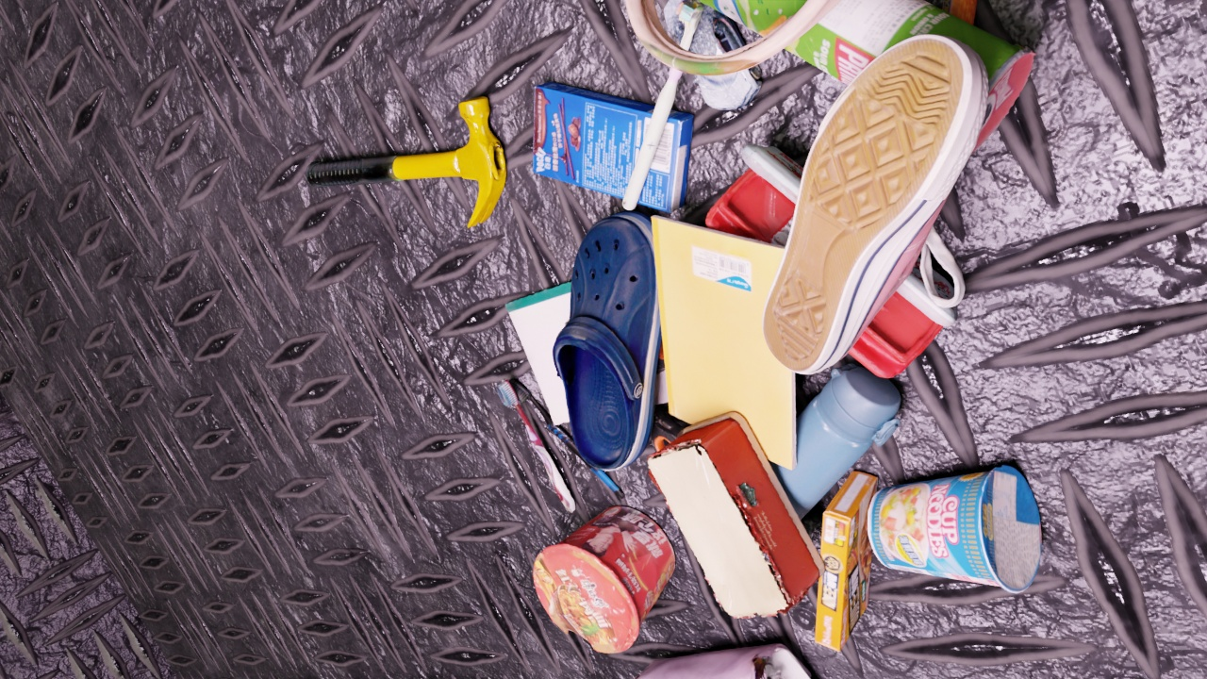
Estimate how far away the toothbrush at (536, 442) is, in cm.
100.9
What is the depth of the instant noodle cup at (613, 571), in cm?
96.4
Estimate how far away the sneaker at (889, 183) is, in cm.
56.4
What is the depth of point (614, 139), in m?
0.774
